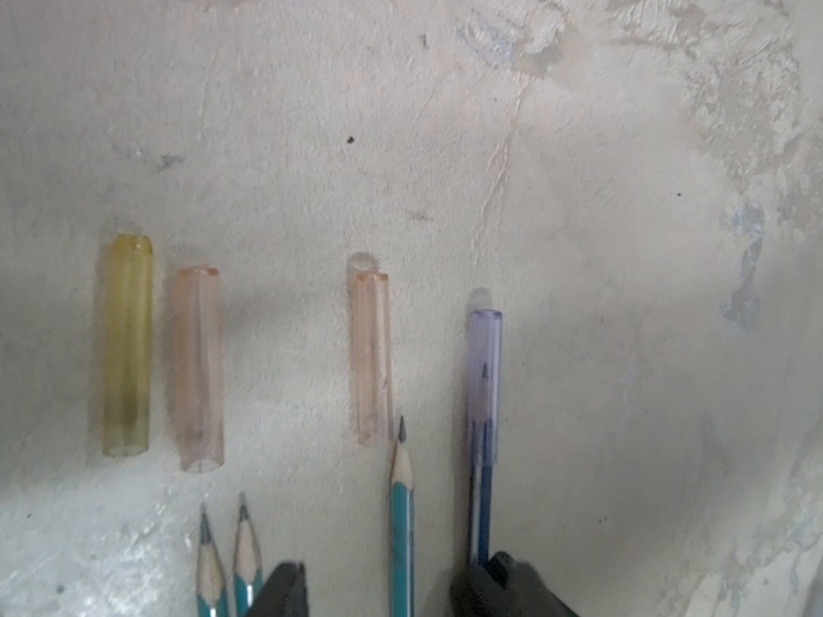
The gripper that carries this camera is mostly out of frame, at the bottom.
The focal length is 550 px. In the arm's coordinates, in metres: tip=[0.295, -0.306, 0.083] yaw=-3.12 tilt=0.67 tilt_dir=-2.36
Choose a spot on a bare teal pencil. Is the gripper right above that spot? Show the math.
Bare teal pencil: at (400, 502)
Where the gripper would land: (411, 592)
Gap right in the image ≈ 0.034 m (measured parallel to the ground, though from here the point appears left of the landing spot)
Gap up in the image ≈ -0.015 m (measured parallel to the ground, though from here the point appears above the landing spot)
Image right, in the arm's axes = (cos(yaw), sin(yaw)) = (cos(-3.12), sin(-3.12)) = (-1.000, -0.022)
Image up, in the arm's axes = (-sin(yaw), cos(yaw)) = (0.022, -1.000)
Move = gap right × image right + gap up × image up = 0.034 × (-1.000, -0.022) + (-0.015) × (0.022, -1.000) = (-0.034, 0.014) m
New position = tip + move = (0.295, -0.306) + (-0.034, 0.014) = (0.261, -0.292) m
Length of the move = √((-0.034)² + 0.014²) = 0.037 m
Lined up (within 0.02 m)? 0.037 ≥ 0.02, so no
